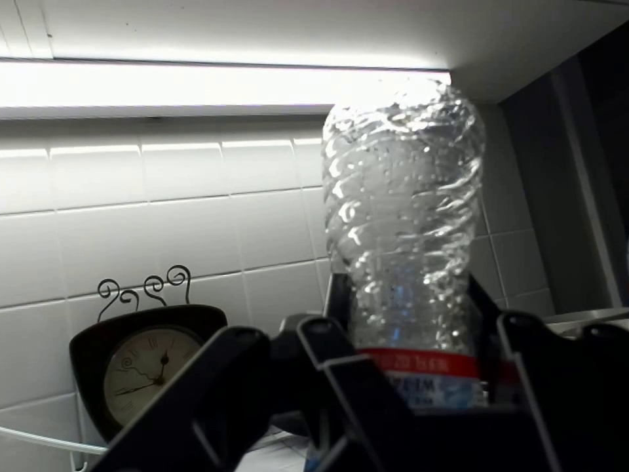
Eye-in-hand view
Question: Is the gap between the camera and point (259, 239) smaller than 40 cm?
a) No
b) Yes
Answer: a

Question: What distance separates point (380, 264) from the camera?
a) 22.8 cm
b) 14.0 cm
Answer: b

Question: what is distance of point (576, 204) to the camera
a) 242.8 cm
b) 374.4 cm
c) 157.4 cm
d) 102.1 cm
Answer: d

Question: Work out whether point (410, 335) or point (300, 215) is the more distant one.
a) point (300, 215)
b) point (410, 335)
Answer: a

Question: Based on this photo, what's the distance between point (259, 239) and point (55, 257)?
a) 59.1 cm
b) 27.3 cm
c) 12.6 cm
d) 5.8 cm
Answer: b

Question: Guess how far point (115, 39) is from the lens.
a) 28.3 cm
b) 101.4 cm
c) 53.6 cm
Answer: c

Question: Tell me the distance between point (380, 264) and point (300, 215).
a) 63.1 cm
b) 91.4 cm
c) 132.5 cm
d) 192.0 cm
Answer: a

